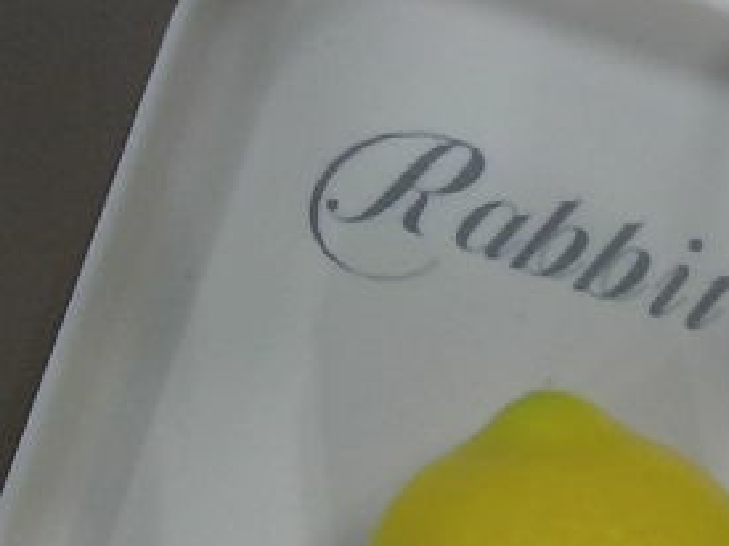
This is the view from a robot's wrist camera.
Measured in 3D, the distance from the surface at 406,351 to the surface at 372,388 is 0.9 cm.
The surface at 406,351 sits 21.4 cm from the camera.
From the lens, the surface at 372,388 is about 21.4 cm away.
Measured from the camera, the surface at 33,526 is 21.4 cm away.
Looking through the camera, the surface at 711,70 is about 20.7 cm away.
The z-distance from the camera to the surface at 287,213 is 21.6 cm.
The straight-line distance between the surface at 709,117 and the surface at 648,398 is 5.0 cm.
